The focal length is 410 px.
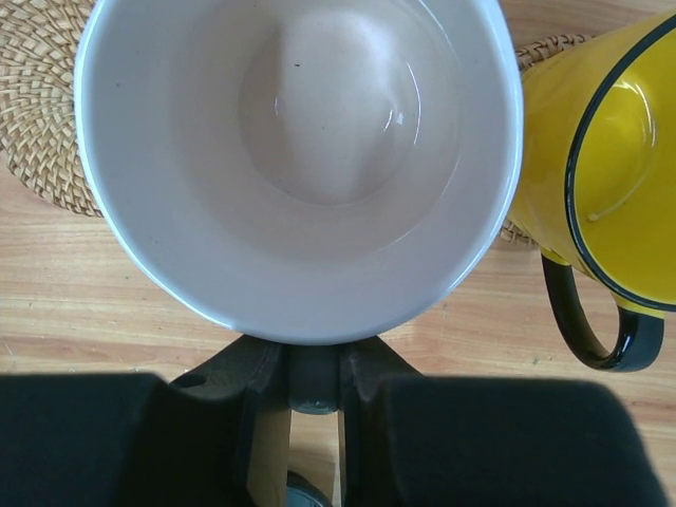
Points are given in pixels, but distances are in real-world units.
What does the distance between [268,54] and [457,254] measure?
8.9cm

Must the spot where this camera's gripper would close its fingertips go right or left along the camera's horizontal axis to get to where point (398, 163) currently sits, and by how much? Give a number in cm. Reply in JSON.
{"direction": "right", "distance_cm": 2.7}

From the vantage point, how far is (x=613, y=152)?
187 mm

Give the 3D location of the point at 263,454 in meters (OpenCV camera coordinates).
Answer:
(-0.012, 0.033, 0.067)

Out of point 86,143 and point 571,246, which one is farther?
point 571,246

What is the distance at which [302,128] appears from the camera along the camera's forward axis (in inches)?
5.50

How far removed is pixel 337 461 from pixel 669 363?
0.680 feet

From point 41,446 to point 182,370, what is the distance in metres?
0.230

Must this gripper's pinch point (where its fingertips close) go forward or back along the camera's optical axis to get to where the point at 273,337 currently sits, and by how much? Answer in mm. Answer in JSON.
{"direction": "back", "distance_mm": 54}

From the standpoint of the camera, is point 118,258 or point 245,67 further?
point 118,258

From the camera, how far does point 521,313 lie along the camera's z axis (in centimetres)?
22.9

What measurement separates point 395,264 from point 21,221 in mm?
213

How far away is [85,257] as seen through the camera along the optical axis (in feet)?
0.722

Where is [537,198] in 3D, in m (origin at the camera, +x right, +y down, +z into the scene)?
(0.066, -0.017, 0.134)

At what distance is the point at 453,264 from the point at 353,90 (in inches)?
3.04

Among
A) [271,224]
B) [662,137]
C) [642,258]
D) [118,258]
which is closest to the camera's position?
[271,224]

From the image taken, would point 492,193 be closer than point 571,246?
Yes

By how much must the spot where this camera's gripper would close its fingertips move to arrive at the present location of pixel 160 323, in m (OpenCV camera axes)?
(-0.093, 0.022, 0.083)

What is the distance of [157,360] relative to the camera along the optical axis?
0.240 m

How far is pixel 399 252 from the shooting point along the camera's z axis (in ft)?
0.344

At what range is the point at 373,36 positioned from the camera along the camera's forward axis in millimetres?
127

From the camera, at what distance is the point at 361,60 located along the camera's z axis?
0.433ft

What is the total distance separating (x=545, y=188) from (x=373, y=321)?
0.247ft

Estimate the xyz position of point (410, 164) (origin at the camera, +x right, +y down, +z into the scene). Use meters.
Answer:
(0.024, -0.027, 0.128)

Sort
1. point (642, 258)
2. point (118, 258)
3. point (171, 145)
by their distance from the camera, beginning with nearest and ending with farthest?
point (171, 145), point (642, 258), point (118, 258)

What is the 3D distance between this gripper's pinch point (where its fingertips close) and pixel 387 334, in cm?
9.6

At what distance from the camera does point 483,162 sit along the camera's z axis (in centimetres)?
8.8
